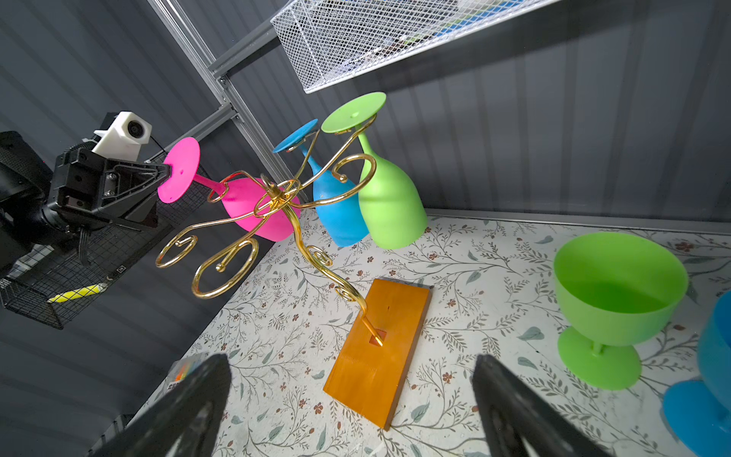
Which way, right or left, should a helper shove the green cup located at 617,292, as seen by the camera, so the gap between it and the gripper shrinks?
Answer:
left
Which side edge, right or left, could the green cup located at 617,292 reach with the shorter sideways trip?
Answer:
right
